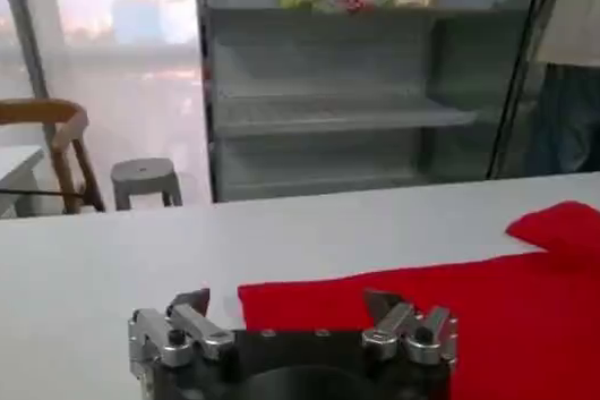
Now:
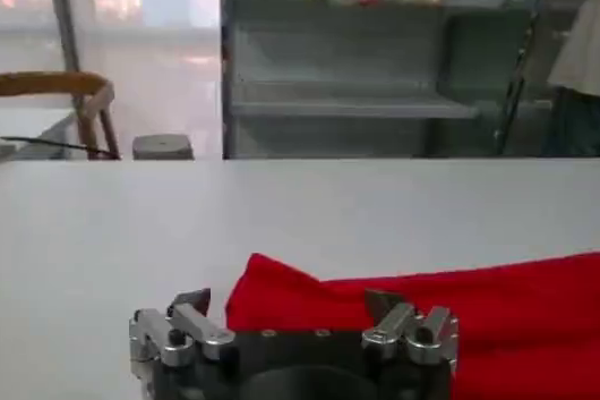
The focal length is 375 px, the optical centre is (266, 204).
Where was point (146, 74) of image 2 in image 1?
[121, 95]
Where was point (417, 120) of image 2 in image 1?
[409, 128]
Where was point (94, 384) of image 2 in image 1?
out of view
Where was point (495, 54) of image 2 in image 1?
[489, 57]
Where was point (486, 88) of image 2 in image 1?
[481, 93]
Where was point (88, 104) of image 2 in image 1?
[60, 134]
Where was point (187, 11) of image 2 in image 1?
[158, 26]
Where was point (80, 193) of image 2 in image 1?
[46, 266]
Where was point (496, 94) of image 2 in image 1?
[493, 98]
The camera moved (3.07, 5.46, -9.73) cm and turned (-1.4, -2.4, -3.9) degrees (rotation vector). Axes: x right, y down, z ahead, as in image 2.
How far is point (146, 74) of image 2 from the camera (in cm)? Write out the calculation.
Same point in image 1: (121, 95)
Lens distortion: small
Without the rotation = (121, 95) rotated by (1.4, 2.4, 3.9) degrees = (146, 78)
Disparity in y = 78 − 74 = 4 px, too small to triangulate
Estimated depth ≈ 173.2 cm
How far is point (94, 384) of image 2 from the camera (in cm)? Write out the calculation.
Same point in image 1: out of view, so can't triangulate
Estimated depth ≈ 24.1 cm
